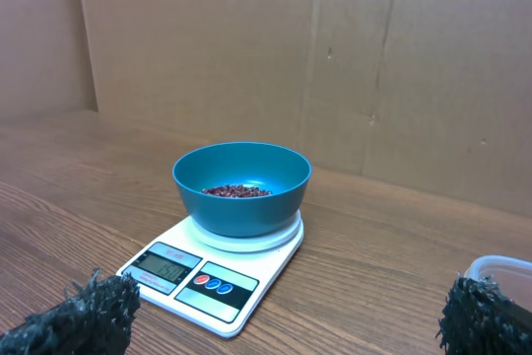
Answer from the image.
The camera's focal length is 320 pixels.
Does the bowl @ x=265, y=166 lie closer than 0.3 m to the tips of the claw? True or false?
false

How far forward until the jaws are level with the scale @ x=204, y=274? Report lengths in metres. Tell me briefly.
0.191 m more.

Lateral offset, tool tip to the scale? Report lengths in metres. Tell me briefly.
About 0.097 m to the left, I think.

